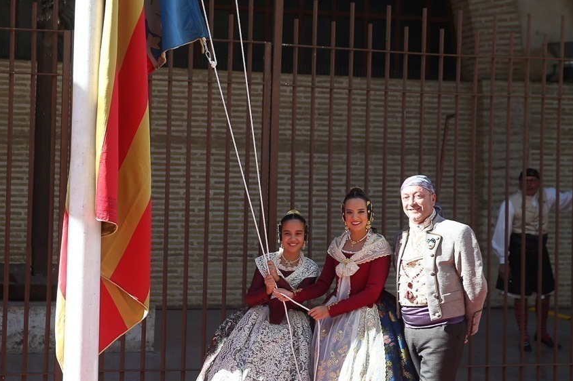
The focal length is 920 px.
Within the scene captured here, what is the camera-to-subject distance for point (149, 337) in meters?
8.04

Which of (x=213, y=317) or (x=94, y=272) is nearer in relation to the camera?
(x=94, y=272)

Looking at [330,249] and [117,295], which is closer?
[117,295]

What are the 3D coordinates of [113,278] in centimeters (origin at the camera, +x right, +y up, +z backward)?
(-74, -38, -395)

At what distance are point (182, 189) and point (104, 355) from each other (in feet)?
14.0

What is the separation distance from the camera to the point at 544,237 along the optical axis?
8.13m

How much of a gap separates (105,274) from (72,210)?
51 centimetres

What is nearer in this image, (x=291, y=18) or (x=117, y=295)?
(x=117, y=295)

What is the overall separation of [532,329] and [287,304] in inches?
209

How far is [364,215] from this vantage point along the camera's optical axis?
493 centimetres

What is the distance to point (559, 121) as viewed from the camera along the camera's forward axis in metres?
6.10

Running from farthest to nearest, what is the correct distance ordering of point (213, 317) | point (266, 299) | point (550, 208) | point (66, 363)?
point (213, 317) → point (550, 208) → point (266, 299) → point (66, 363)

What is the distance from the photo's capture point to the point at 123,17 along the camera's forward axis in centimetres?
384

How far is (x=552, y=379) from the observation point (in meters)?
6.93

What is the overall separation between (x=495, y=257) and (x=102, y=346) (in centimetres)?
874

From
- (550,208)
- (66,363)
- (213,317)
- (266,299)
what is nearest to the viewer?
(66,363)

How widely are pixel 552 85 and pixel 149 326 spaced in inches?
250

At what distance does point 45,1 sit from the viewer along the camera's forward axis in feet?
24.6

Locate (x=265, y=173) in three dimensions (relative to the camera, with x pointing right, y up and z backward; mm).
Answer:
(-127, 102, -5647)

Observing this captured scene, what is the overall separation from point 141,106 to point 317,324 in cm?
170

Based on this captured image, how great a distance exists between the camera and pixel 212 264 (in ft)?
38.0

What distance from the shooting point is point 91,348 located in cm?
352

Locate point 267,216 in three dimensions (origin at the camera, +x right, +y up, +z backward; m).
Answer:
(-0.12, -0.17, -5.88)
